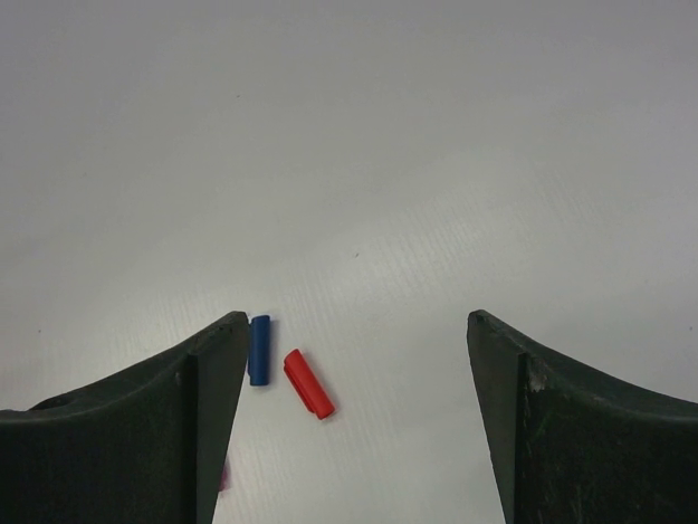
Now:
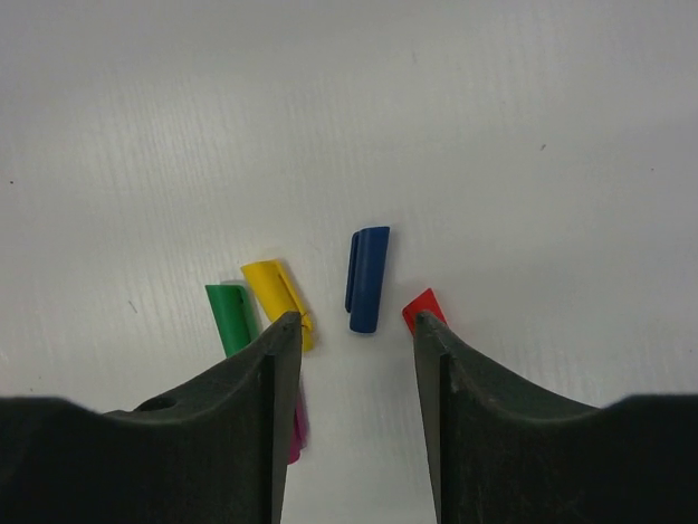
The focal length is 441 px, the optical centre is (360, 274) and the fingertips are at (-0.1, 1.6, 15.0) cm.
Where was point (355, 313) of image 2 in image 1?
[252, 370]
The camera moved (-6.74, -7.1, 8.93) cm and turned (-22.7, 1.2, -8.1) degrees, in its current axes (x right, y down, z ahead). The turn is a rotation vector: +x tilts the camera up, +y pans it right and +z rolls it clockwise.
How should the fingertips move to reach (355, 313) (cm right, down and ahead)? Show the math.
In image 1: (252, 370)
Lens distortion: small
With the camera's turn undone = (252, 370) rotated by (22.7, -1.2, 8.1) degrees = (242, 176)
Parallax in y = 176 − 313 = -137 px
Pixels from centre = 176 − 274 = -98 px
Depth = (focal length × move down − pixels from centre × move ahead) / parallax = (441 × (-7.1) − (-98) × 8.93) / (-137) = (-3131.1 − (-875.14)) / (-137) = -2255.96 / (-137) = 16.5 cm
Right of the camera = (x − centre x) × depth / focal length = (355 − 360) × 16.5 / 441 = -0.2 cm
Down from the camera = (y − centre y) × depth / focal length = (313 − 274) × 16.5 / 441 = 1.5 cm
From the fingertips = (right, down, depth) − fingertips = (-0.2, 1.5, 16.5) − (-0.1, 1.6, 15.0) = (-0.1, -0.1, 1.5) cm
If I closed now, would that point be between the fingertips? maybe
